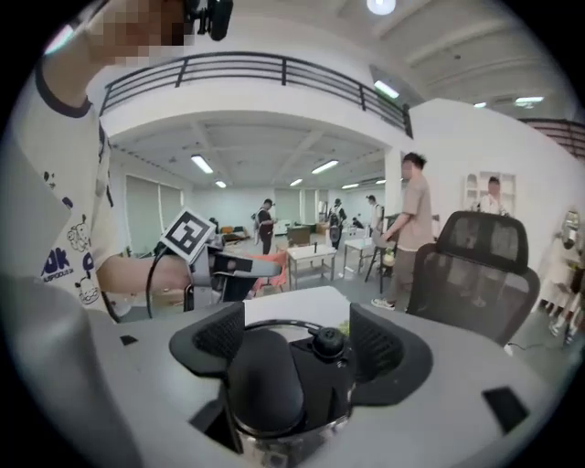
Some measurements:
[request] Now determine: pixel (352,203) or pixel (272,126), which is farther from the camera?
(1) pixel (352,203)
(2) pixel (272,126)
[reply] 1
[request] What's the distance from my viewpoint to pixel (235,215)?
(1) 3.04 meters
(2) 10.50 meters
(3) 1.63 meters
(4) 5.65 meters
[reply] 4
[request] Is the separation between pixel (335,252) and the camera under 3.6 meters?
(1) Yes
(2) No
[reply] 1
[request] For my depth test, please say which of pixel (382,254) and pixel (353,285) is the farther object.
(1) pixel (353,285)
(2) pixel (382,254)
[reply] 1
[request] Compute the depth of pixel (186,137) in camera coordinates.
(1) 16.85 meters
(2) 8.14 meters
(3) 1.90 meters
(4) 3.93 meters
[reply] 3
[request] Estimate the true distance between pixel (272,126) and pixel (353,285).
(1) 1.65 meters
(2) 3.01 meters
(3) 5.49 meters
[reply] 2
